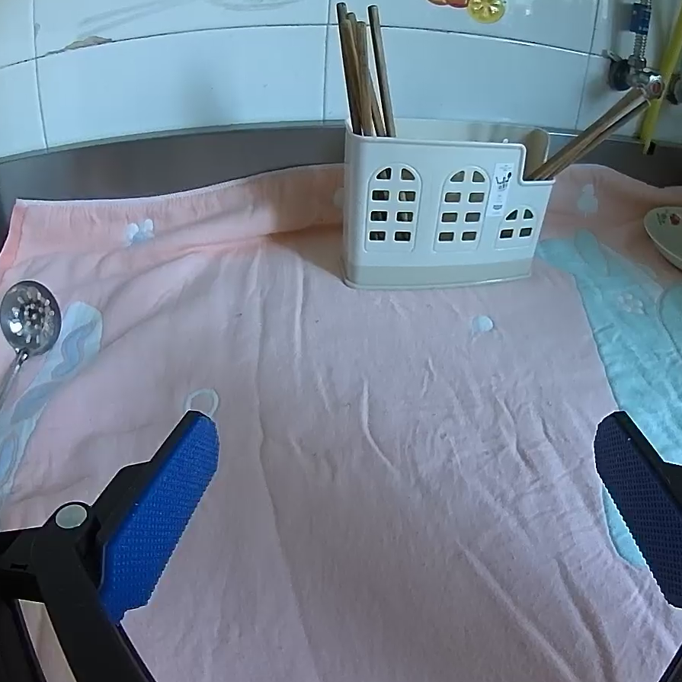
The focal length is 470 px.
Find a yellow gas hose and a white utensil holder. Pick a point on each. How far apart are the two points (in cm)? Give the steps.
Yellow gas hose: pixel (670, 61), depth ≈ 52.3 cm
White utensil holder: pixel (441, 205), depth ≈ 39.6 cm
Offset in the image plane ≈ 41.3 cm
Depth offset = 52.3 - 39.6 = 12.7 cm
Straight-line distance = sqrt(offset in the image plane^2 + depth offset^2) = sqrt(41.3^2 + 12.7^2) = 43.2 cm
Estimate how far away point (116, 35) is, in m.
0.36
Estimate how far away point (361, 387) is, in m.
0.33
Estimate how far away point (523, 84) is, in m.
0.52
